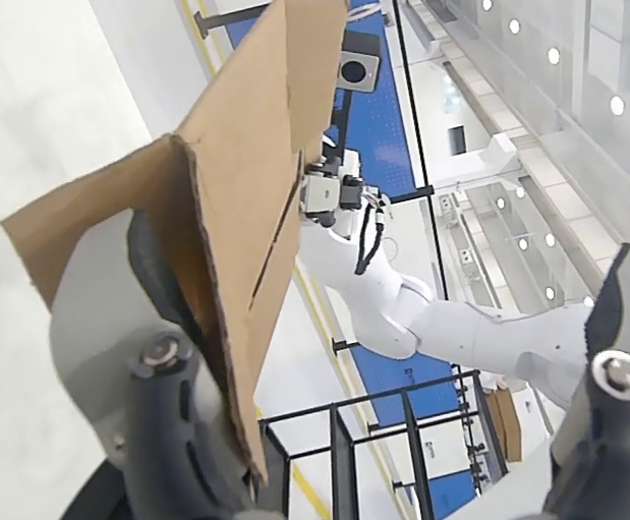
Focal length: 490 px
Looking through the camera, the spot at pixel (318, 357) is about 3.70 m away.
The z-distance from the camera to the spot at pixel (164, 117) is 2.26 m.
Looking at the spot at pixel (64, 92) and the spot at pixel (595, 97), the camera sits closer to the spot at pixel (64, 92).
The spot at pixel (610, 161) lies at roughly 4.78 m from the camera.
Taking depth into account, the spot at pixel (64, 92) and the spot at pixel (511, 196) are 6.26 m apart.
